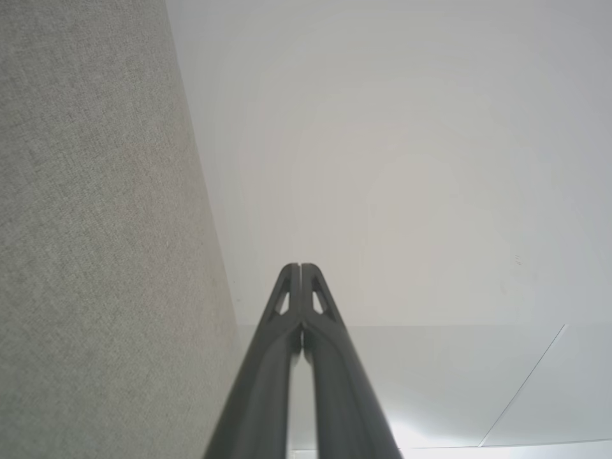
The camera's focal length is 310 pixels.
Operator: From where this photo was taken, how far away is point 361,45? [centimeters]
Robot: Roughly 42.7 centimeters.
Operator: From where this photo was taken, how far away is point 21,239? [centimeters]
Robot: Roughly 14.6 centimeters.
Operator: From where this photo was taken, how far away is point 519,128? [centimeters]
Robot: Roughly 44.6 centimeters.
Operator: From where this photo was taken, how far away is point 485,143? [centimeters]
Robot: Roughly 46.7 centimeters.
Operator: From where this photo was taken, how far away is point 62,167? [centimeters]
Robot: Roughly 17.0 centimeters.
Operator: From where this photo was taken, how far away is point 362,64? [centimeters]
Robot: Roughly 43.9 centimeters.
